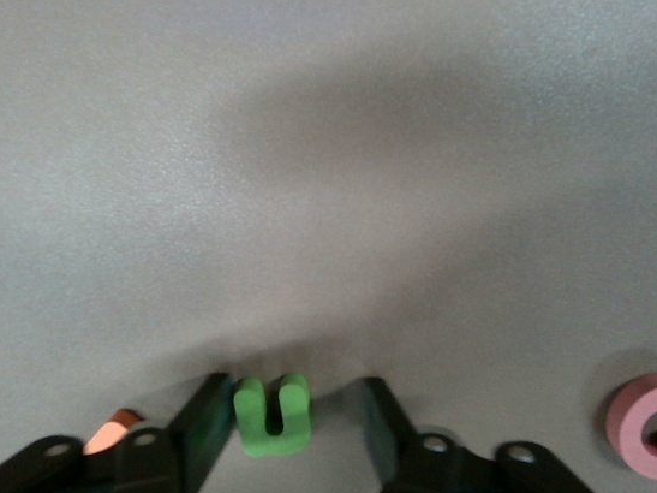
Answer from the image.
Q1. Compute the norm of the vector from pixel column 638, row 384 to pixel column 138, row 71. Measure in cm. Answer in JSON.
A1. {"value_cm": 18.1}

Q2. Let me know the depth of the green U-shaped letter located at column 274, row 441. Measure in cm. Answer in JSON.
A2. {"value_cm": 14.9}

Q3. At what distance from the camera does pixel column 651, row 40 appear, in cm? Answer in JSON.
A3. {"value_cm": 13.0}

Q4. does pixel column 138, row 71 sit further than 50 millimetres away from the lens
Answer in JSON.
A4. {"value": true}

